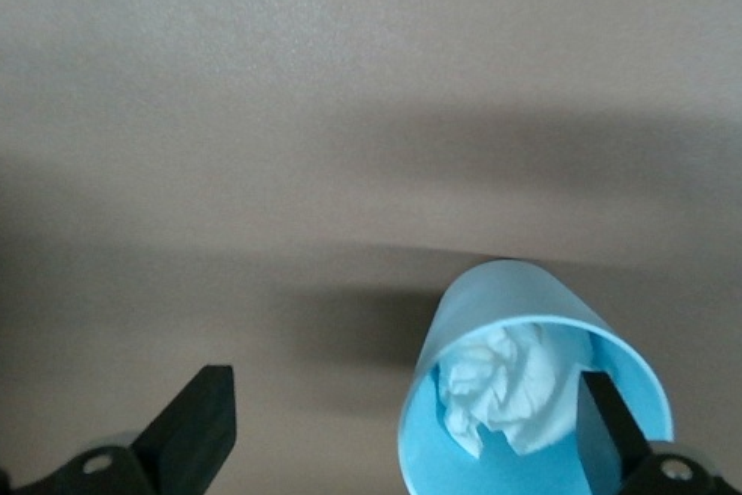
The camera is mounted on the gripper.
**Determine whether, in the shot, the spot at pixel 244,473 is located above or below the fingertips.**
below

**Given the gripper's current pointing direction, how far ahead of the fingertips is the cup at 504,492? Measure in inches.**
0.7 inches

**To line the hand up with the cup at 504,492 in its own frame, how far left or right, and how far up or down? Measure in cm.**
right 3.0 centimetres, then down 3.9 centimetres

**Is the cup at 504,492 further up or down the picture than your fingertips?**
down

